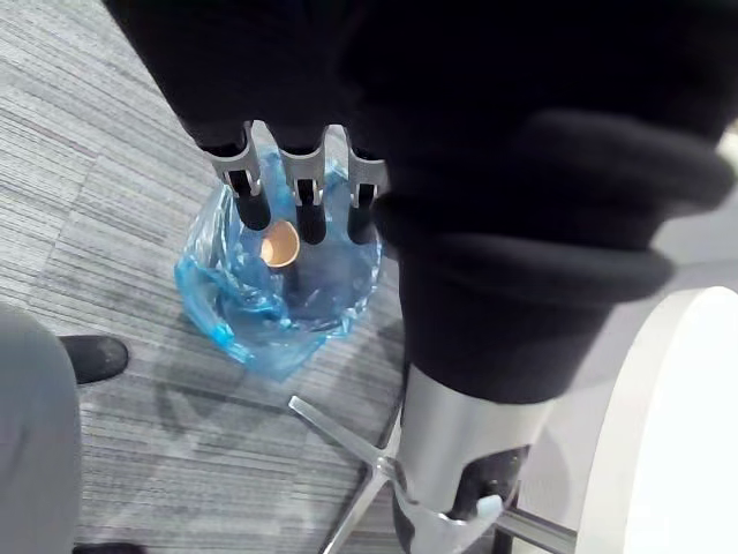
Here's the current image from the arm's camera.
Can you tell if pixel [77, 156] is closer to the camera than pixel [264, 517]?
yes
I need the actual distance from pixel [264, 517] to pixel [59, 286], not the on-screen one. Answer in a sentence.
The direct distance between pixel [264, 517] and pixel [59, 286] works out to 48.9 cm.
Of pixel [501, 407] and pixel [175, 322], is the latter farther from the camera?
yes
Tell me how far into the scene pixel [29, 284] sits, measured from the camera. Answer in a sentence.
From the lens, pixel [29, 284] is about 47.1 cm away.
